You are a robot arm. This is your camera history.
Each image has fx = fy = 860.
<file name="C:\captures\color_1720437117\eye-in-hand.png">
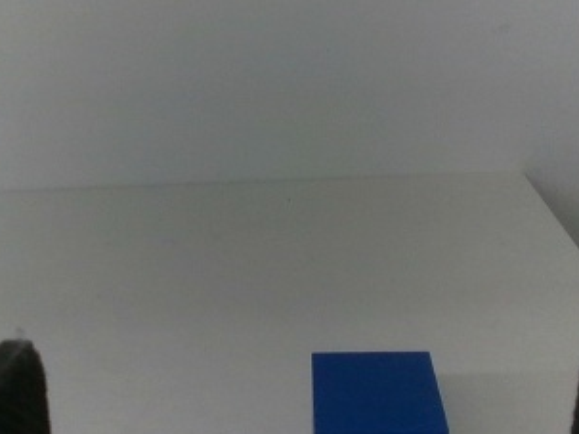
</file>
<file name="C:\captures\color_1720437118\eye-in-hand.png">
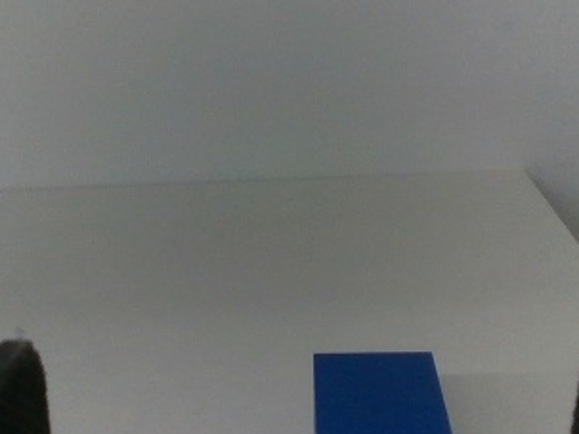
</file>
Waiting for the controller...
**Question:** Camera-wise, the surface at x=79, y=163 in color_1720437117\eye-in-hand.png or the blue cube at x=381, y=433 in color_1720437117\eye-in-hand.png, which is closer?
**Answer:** The blue cube at x=381, y=433 in color_1720437117\eye-in-hand.png.

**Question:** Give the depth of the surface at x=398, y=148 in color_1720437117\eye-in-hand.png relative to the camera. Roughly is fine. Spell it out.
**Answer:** Sixty-six centimetres.

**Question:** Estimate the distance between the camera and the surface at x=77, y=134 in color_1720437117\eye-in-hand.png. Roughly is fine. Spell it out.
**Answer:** Sixty-four centimetres.

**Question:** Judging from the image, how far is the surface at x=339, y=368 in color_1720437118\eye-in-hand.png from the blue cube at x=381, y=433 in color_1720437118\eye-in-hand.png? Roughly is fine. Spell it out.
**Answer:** Four centimetres.

